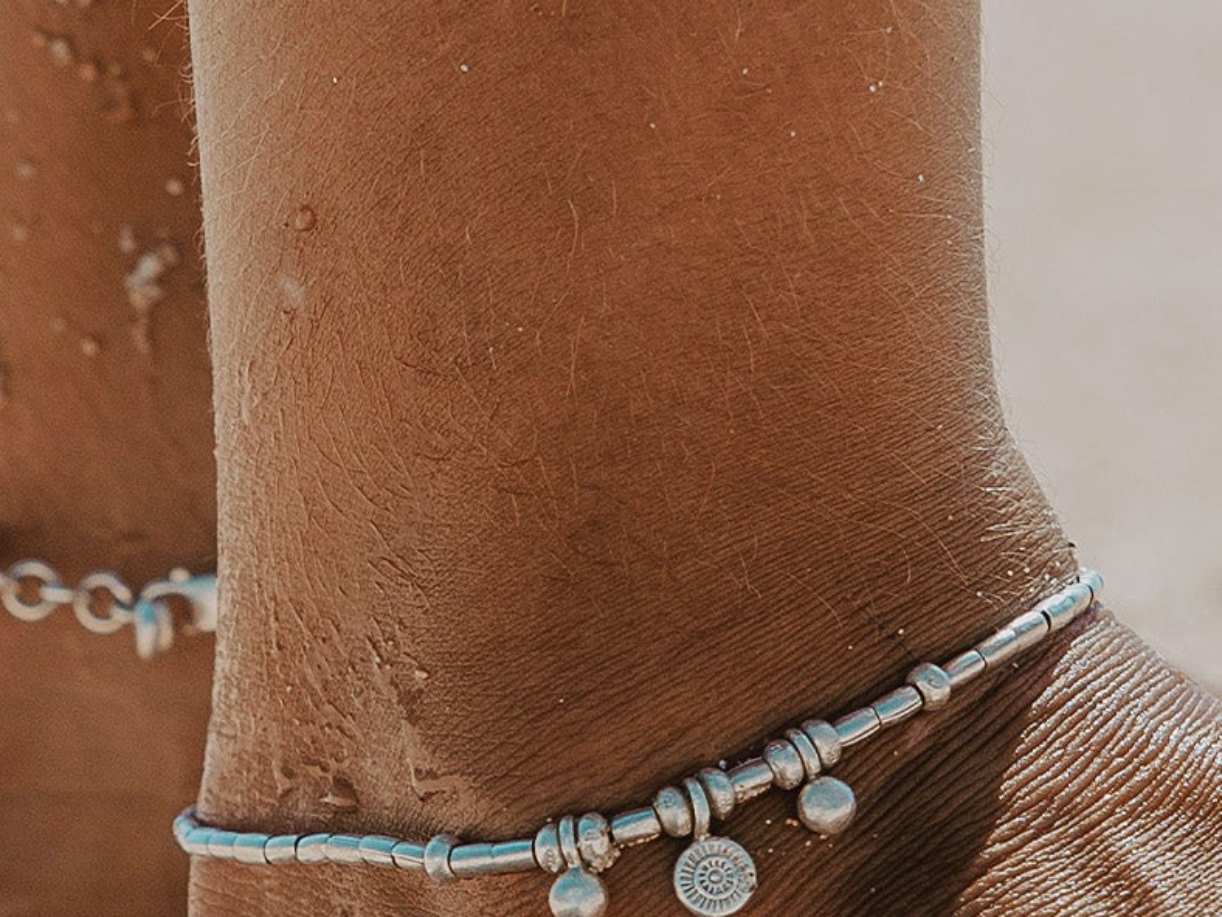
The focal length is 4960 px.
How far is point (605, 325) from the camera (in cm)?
45.0
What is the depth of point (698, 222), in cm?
45.0
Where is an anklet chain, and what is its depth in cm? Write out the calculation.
Pixel: (676, 806)
Endpoints: (193, 852), (1095, 591)
Size in the image = √((1095 − 193)² + (852 − 591)²) = 939 px
Real size ≈ 8.8 cm
Depth = focal length × real size / size in the image = 4960 × 8.8 / 939 = 46.5 cm
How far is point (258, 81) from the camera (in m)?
0.448
